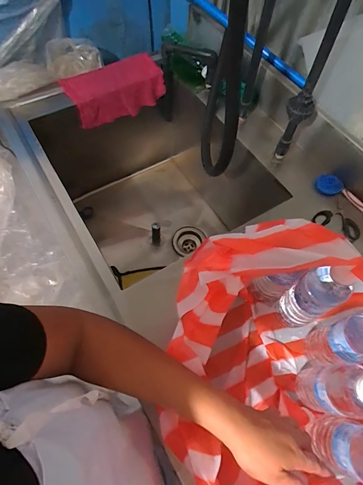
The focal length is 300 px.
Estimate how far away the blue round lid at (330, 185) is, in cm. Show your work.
Endpoints: (313, 185), (344, 185)
Physical size ≈ 6.9 cm
Size in the image = 344 - 313 = 31 px
Depth = focal length * physical size / size in the image = 300 * 6.9 / 31 = 66.8 cm
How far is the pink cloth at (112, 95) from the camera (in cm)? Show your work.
Endpoints: (74, 104), (163, 74)
Physical size ≈ 26.8 cm
Size in the image = sqrt((163 - 74)^2 + (104 - 74)^2) = 94 px
Depth = focal length * physical size / size in the image = 300 * 26.8 / 94 = 85.5 cm
